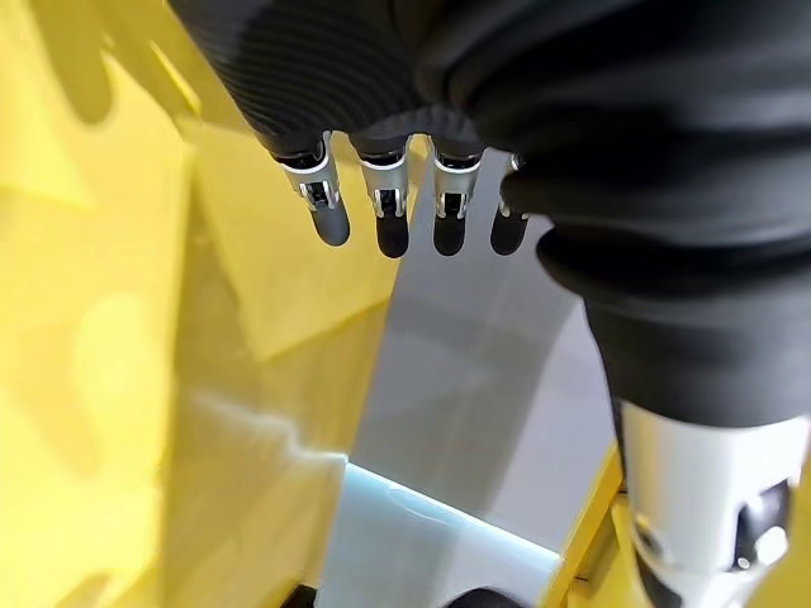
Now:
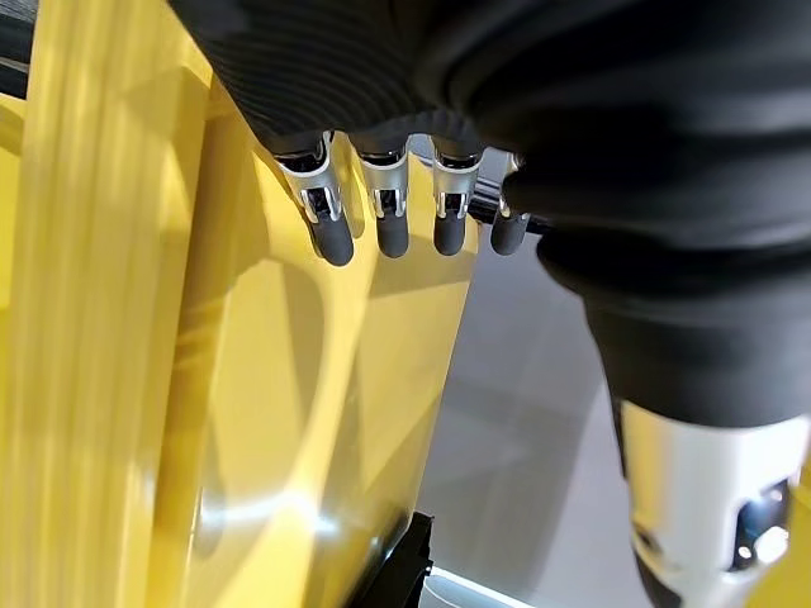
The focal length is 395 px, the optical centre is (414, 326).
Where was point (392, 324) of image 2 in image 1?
[265, 185]
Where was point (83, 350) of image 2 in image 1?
out of view
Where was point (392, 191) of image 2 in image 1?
on the gripper
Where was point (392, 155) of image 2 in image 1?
on the gripper
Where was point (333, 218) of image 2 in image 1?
moved
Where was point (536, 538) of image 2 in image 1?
[494, 462]
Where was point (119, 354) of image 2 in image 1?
out of view
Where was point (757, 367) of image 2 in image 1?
on the gripper
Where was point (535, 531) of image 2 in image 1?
[493, 455]
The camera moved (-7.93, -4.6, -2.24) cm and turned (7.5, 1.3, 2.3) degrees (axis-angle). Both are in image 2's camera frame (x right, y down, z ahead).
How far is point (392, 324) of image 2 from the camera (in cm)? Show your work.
In image 1: (265, 185)
Lens distortion: small
Without the rotation = (265, 185) rotated by (-7.5, -1.3, -2.3) degrees = (256, 246)
Disparity in x = 256 - 392 = -136 px
Pixels from centre = 256 - 414 = -158 px
Depth = (focal length * move right - pixels from centre * move ahead) / disparity = (395 * (-7.93) - (-158) * (-2.24)) / (-136) = (-3132.35 - 353.92) / (-136) = -3486.27 / (-136) = 25.6 cm
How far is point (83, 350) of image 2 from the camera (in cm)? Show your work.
In image 1: out of view, so can't triangulate
Depth by eye ~ 10.3 cm
